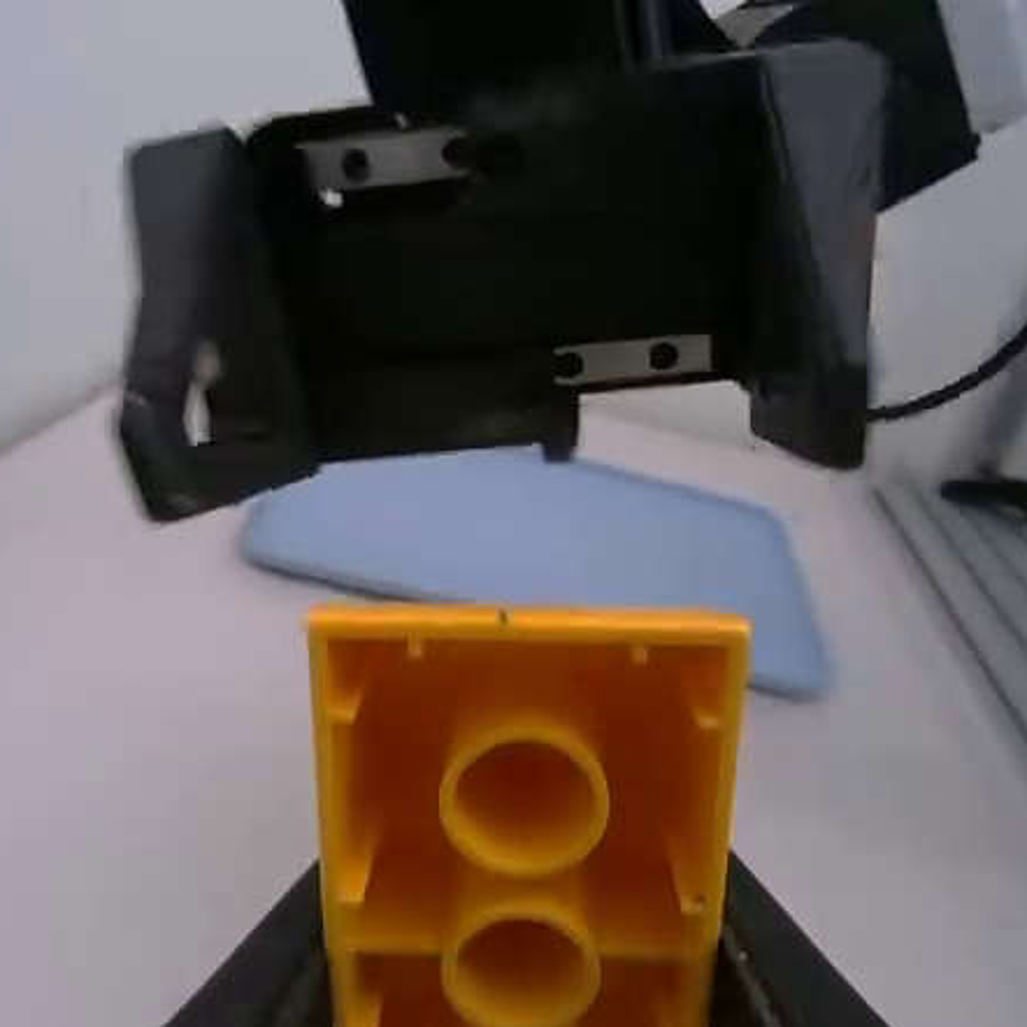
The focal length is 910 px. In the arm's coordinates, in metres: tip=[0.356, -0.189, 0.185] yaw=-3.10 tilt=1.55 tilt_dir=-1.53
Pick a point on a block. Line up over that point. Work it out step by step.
Block: pixel (530, 863)
Where the gripper would land: below the picture
Error right in the picture ≈ -0.003 m
Error up in the picture ≈ -0.014 m, after correcting for the viewing angle (in raw pixels, the point is above the landing spot)
Picture right, in the arm's axes = (cos(yaw), sin(yaw)) = (cos(-3.10), sin(-3.10)) = (-0.999, -0.042)
Picture up, in the arm's axes = (-sin(yaw), cos(yaw)) = (0.042, -0.999)
Move = error right × picture right + error up × picture up = -0.003 × (-0.999, -0.042) + (-0.014) × (0.042, -0.999) = (0.002, 0.014) m
Target = tip + move = (0.356, -0.189) + (0.002, 0.014) = (0.358, -0.175) m
Length of the move = √(0.002² + 0.014²) = 0.014 m
Already lined up (within 0.02 m)? 0.014 < 0.02, so yes
